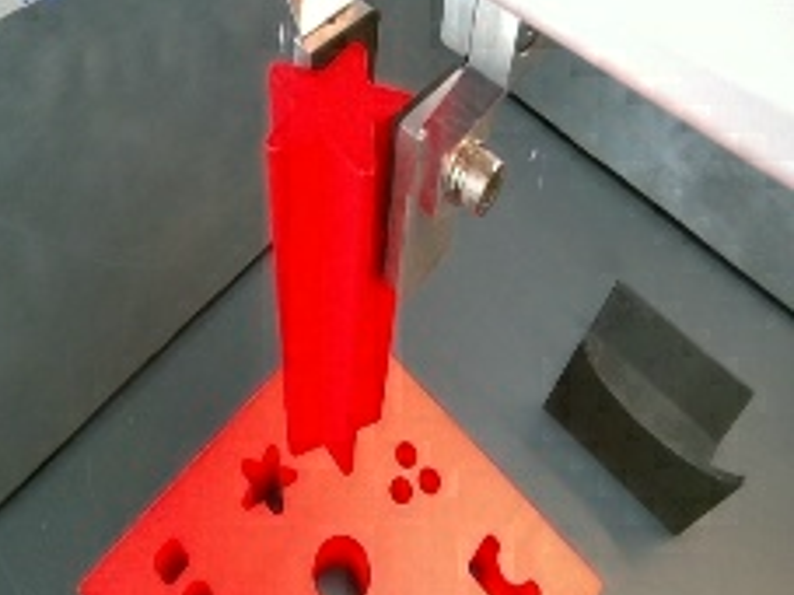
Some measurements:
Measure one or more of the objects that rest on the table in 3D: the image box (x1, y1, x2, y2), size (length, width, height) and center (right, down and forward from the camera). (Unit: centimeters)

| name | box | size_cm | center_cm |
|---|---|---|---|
| black curved block | [546, 284, 752, 532] | [11.8, 10.3, 6.4] | [19.7, 6.5, 44.2] |

